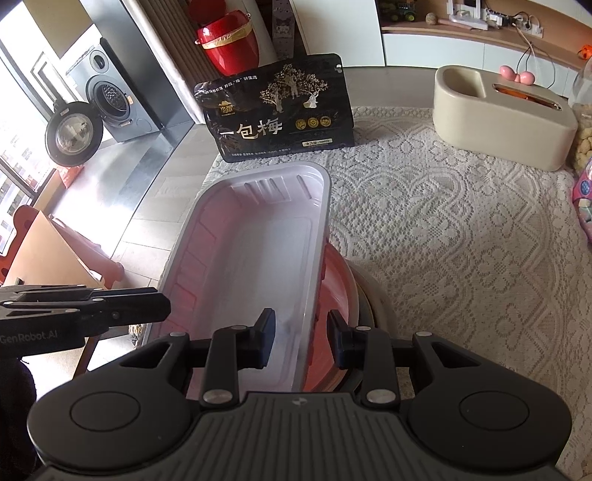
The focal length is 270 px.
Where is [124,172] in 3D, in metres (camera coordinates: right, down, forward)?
(-1.136, -0.462, 1.543)

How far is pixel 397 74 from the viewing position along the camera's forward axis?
1.267 metres

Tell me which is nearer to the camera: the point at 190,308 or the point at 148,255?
the point at 190,308

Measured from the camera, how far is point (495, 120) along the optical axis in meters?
0.284

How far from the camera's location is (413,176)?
36.6 centimetres

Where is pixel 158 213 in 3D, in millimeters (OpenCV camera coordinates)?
(-630, -129, 1157)

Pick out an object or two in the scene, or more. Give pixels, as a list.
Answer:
- red plate (339, 281)

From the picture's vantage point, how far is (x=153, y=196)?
1242 millimetres

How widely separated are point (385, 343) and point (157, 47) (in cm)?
155.3

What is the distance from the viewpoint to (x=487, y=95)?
0.278 metres

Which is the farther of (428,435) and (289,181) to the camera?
(289,181)

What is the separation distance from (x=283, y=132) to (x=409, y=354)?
15.71 inches

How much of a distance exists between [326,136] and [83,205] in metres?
1.971

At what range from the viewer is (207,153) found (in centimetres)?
128.1

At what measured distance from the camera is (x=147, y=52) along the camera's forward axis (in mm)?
1096

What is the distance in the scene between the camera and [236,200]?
0.686ft

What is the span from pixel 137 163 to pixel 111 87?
624 mm
